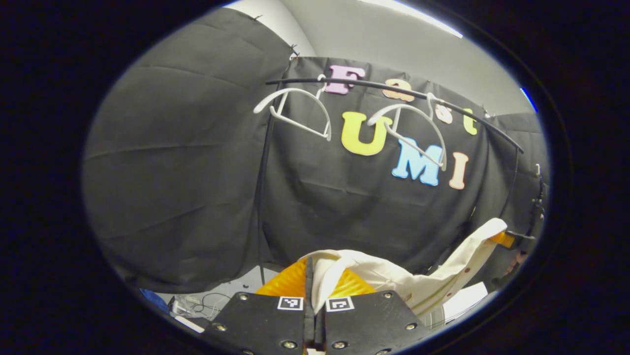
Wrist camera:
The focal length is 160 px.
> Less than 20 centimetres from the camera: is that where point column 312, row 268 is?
yes
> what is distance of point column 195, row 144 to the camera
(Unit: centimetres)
60.5
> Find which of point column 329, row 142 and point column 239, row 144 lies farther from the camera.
point column 329, row 142
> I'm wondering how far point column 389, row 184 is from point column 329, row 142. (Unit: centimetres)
51.7
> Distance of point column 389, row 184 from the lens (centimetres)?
96.9
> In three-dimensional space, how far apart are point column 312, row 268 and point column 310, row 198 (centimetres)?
95.6
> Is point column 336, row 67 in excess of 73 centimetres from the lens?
yes
